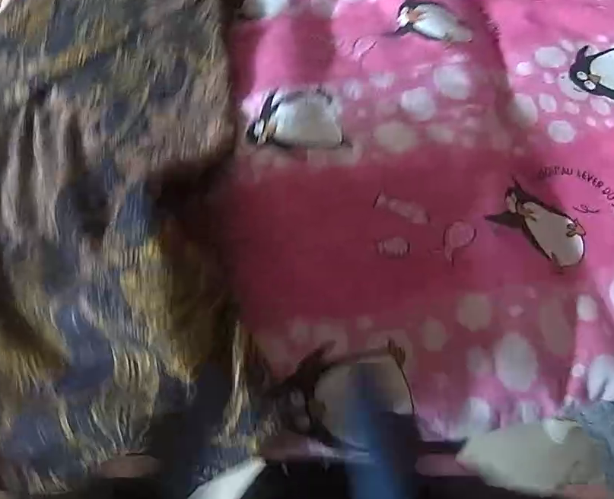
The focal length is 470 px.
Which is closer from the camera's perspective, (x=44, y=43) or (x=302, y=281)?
(x=302, y=281)

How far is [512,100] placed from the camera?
0.232m

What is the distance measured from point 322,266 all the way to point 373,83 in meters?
0.114

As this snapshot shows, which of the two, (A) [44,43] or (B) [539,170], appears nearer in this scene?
(B) [539,170]

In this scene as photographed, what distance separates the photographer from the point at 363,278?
0.623 feet

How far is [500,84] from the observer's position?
0.236 metres

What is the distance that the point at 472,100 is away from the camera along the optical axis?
0.229 meters

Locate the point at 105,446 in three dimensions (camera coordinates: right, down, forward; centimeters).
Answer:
(-8.8, 8.7, 18.0)

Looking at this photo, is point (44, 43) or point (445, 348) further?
point (44, 43)

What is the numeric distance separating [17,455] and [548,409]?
262 millimetres

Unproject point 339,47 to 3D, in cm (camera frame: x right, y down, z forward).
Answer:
(2.1, -12.3, 26.7)

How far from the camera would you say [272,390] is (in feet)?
0.555

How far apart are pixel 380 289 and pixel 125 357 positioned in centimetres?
11.3

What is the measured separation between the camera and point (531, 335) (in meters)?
0.167

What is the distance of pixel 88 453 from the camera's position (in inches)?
7.28

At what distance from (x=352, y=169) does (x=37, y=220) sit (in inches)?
8.84

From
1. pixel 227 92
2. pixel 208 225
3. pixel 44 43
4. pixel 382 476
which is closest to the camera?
pixel 382 476

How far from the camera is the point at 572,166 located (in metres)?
0.203

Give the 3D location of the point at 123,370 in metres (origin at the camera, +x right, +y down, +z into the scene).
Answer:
(-0.080, 0.053, 0.190)

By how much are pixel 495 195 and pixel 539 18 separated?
0.139m

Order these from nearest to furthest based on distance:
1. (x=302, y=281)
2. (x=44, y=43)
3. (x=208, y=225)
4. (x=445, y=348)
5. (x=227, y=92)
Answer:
1. (x=445, y=348)
2. (x=302, y=281)
3. (x=208, y=225)
4. (x=227, y=92)
5. (x=44, y=43)

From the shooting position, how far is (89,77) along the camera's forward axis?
0.350 metres

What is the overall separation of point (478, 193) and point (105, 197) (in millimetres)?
212
